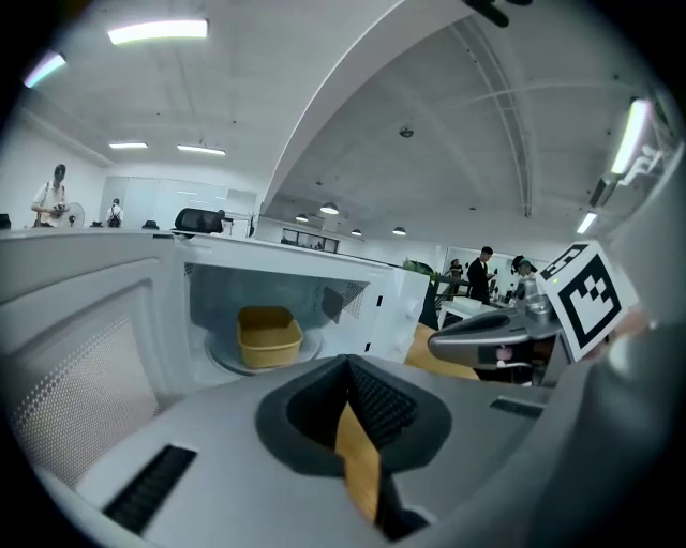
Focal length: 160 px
camera depth of the surface at (250, 221) ... 400.0 cm.
the surface at (327, 136) → the surface at (310, 287) length ... 325.4 cm.
farther one between the surface at (327, 136) and the surface at (310, 287) ... The surface at (327, 136).
farther target (the surface at (450, 335), the surface at (342, 264)) ... The surface at (342, 264).
depth excess of the surface at (225, 295) over the surface at (263, 361) ... 15.5 cm.
